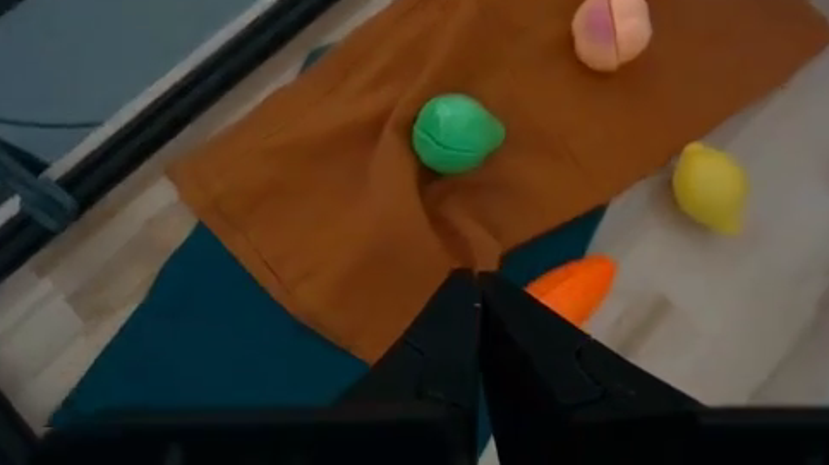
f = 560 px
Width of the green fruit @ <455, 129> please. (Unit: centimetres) 5.0cm.
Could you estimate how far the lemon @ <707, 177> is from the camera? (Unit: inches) 13.6in.
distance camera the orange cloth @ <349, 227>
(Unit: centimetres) 35.0cm.
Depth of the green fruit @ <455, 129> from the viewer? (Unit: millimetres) 338mm.
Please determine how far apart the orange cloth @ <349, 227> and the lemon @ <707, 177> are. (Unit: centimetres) 22.7cm.
